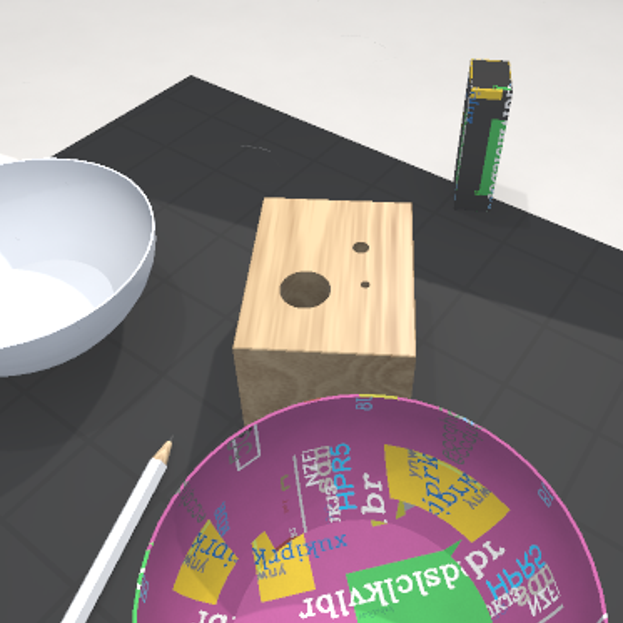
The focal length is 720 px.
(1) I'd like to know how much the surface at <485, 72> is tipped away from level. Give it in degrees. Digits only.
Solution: 0
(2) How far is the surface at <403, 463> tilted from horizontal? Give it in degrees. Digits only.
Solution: 65
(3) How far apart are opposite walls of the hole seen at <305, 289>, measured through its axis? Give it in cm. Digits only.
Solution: 2.2
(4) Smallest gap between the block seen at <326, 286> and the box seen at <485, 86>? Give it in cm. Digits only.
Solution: 7.5
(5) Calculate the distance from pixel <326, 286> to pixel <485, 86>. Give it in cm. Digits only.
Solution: 15.2
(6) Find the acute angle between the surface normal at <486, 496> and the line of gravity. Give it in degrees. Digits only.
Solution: 69
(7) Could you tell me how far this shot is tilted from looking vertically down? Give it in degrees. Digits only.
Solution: 42
